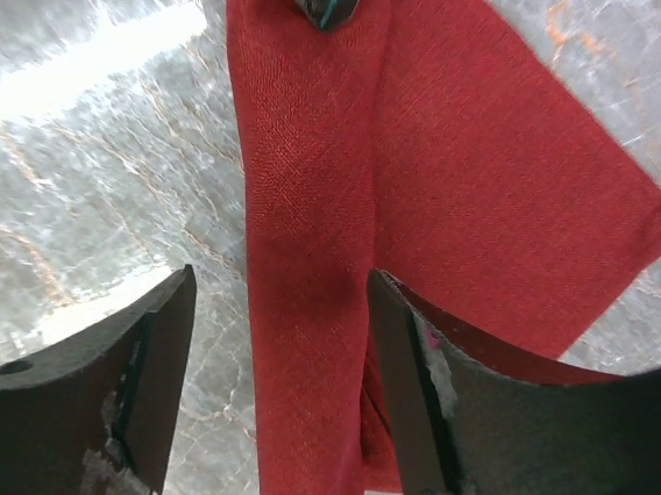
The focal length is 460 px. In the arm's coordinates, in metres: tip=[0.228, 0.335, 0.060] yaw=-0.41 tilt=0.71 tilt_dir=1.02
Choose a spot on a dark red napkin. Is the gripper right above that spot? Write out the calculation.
Dark red napkin: at (413, 146)
Going straight down, the gripper lands at: (276, 269)
Gap right in the image ≈ 0.062 m
Gap up in the image ≈ 0.042 m
Image right, in the arm's axes = (cos(yaw), sin(yaw)) = (cos(-0.41), sin(-0.41)) = (0.917, -0.399)
Image up, in the arm's axes = (-sin(yaw), cos(yaw)) = (0.399, 0.917)
Move = gap right · image right + gap up · image up = 0.062 · (0.917, -0.399) + 0.042 · (0.399, 0.917) = (0.074, 0.014) m
New position = tip + move = (0.228, 0.335) + (0.074, 0.014) = (0.302, 0.349) m
Distance to move = √(0.074² + 0.014²) = 0.075 m
Lined up (within 0.02 m)? 0.075 ≥ 0.02, so no
